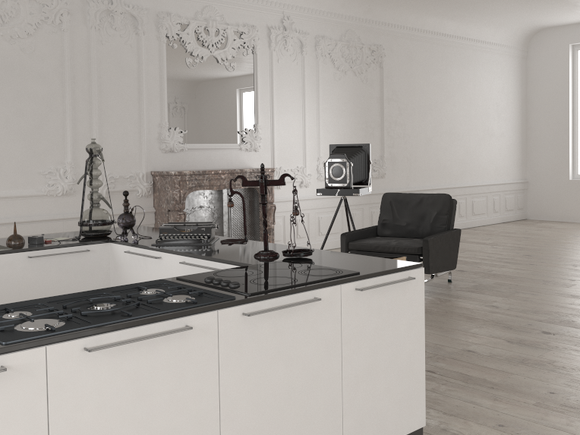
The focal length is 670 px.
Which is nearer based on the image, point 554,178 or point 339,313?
point 339,313

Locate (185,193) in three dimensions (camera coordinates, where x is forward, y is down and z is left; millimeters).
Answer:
(7614, -278, 1184)

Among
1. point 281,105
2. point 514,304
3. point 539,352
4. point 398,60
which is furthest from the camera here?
point 398,60

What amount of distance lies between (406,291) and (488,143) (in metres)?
10.2

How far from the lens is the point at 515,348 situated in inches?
191

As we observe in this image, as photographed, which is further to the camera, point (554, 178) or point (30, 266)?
point (554, 178)

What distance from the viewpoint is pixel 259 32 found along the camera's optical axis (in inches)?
345

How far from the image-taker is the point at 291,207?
9311 millimetres

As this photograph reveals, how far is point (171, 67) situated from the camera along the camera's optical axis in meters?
7.91

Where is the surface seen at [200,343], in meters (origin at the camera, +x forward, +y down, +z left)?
(2.36, 0.44, 0.31)

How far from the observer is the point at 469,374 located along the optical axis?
14.1ft

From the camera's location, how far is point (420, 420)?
3.25 meters

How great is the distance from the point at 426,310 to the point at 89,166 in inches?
128

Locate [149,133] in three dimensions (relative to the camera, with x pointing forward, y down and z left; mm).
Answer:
(7770, -973, 1638)

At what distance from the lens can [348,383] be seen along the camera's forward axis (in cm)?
289

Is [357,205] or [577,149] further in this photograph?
[577,149]

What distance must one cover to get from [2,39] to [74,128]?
1.13 m

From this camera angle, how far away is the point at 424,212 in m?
7.23

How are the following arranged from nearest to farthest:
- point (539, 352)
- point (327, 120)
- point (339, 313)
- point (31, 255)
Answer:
point (339, 313)
point (31, 255)
point (539, 352)
point (327, 120)

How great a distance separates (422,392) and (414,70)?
8.58 m

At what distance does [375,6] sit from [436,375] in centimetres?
721

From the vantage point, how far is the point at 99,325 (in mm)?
2138

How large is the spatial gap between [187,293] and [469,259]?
680 centimetres
